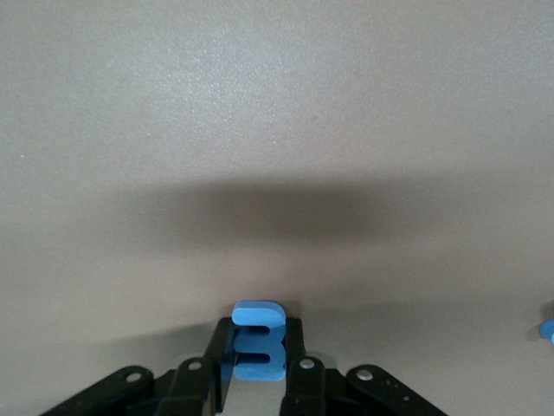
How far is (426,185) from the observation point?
0.15 metres

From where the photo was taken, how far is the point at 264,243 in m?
0.15

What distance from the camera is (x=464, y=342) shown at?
0.16 m

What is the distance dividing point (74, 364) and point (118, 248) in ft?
0.20

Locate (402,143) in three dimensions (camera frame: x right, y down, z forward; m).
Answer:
(0.053, -0.029, 0.143)

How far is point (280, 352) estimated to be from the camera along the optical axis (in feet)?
0.48

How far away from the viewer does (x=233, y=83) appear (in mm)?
136

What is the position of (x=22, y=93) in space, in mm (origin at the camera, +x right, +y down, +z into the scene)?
(-103, -47, 133)

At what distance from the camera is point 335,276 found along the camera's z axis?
0.503 ft

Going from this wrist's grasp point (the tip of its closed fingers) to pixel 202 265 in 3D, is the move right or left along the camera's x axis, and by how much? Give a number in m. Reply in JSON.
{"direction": "left", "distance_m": 0.024}

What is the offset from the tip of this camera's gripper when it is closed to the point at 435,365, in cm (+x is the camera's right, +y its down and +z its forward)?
(8.8, 1.4, 0.0)

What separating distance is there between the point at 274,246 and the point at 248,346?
0.04 metres

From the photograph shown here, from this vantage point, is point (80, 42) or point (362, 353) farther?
point (362, 353)

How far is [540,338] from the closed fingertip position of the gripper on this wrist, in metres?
0.14

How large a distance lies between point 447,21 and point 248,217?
11.5 cm

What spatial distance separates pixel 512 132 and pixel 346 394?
128 millimetres

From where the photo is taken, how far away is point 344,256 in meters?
0.15

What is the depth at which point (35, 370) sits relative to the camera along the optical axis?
0.510 ft

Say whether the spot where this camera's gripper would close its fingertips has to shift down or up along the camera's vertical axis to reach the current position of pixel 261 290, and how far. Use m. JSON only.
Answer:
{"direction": "up", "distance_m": 0.026}

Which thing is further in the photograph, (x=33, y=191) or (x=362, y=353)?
(x=362, y=353)

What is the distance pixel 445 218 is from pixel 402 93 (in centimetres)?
5.9

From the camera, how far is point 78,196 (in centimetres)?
14.1

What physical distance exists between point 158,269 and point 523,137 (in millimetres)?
170

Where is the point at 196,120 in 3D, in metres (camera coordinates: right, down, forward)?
(-0.034, -0.037, 0.138)

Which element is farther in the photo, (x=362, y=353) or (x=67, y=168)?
(x=362, y=353)
